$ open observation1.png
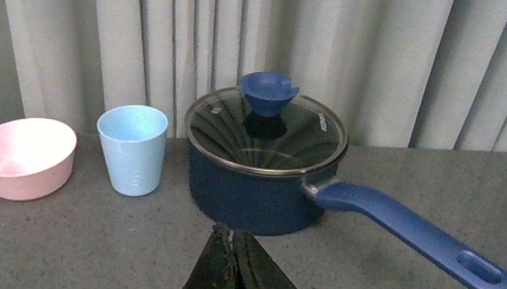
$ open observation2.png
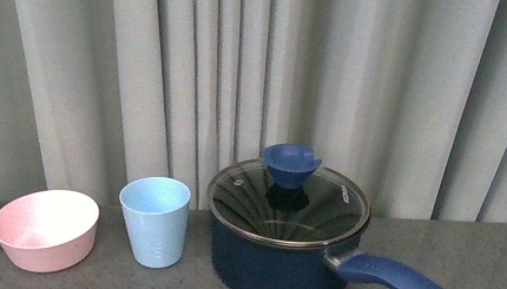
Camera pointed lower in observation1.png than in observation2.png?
yes

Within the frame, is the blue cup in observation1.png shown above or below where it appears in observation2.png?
above

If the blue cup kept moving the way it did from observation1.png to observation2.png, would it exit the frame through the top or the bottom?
the bottom

